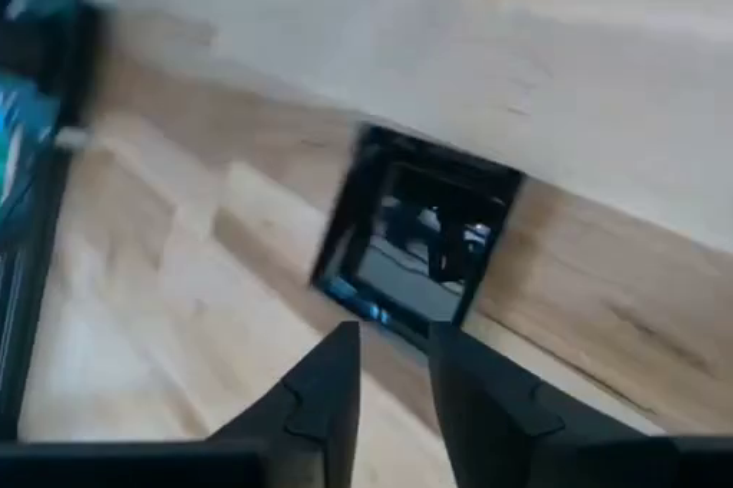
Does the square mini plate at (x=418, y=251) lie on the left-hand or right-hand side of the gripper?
right
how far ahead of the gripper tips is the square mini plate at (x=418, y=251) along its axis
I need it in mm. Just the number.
55
